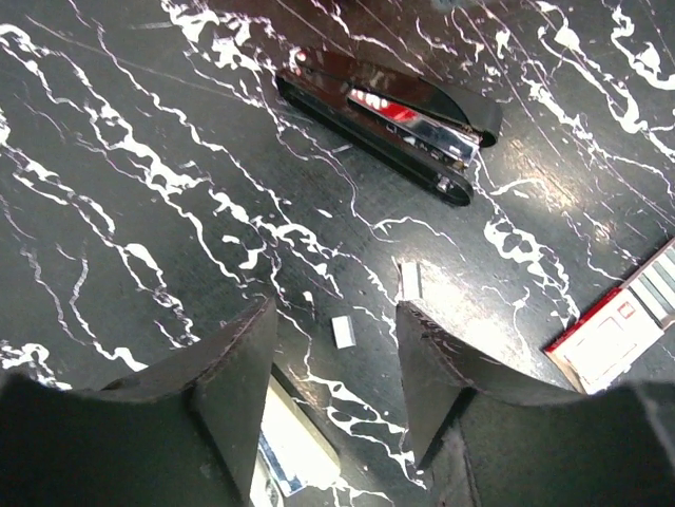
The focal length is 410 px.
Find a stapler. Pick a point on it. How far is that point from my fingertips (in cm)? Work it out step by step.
Where the fingertips would meet: at (333, 310), depth ≈ 14.9 cm
Stapler: at (423, 126), depth ≈ 27.3 cm
Ahead = object depth - fingertip depth = 27.3 - 14.9 = 12.4 cm
Right of the fingertips ≈ 5.8 cm
Down from the fingertips ≈ -10.7 cm
Distance = √(ahead² + right² + down²) = √(12.4² + 5.8² + (-10.7)²) = 17.4 cm
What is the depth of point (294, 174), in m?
0.295
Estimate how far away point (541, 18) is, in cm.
30.4
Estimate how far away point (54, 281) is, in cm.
29.1
